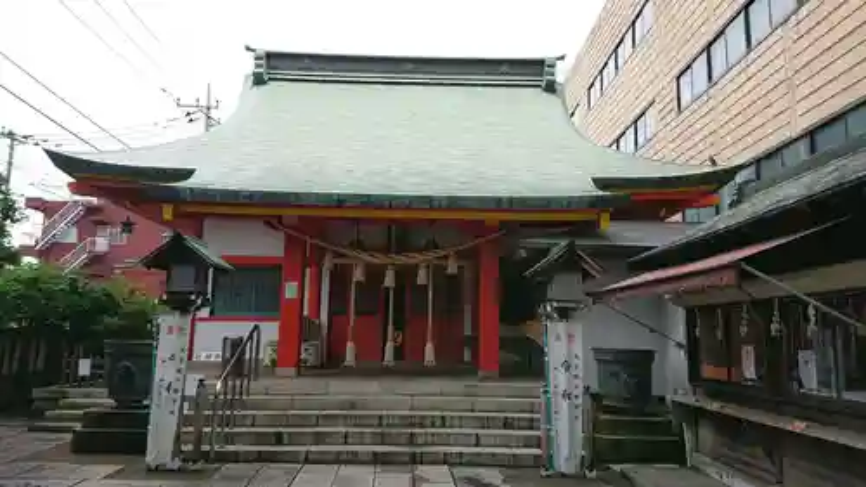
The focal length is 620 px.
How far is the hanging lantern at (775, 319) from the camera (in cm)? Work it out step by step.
Edge pixels: (774, 298), (776, 336)
Physical size ≈ 31.8 cm
Size in the image = √((776 - 774)² + (336 - 298)²) = 38 px
Depth = focal length · physical size / size in the image = 620 · 31.8 / 38 = 518.8 cm
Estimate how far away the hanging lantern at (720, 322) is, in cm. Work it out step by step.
Edge pixels: (719, 307), (719, 340)
Physical size ≈ 35.6 cm
Size in the image = 340 - 307 = 33 px
Depth = focal length · physical size / size in the image = 620 · 35.6 / 33 = 668.8 cm
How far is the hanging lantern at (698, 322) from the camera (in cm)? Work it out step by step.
Edge pixels: (698, 310), (697, 337)
Physical size ≈ 31.6 cm
Size in the image = √((698 - 697)² + (337 - 310)²) = 27 px
Depth = focal length · physical size / size in the image = 620 · 31.6 / 27 = 725.6 cm
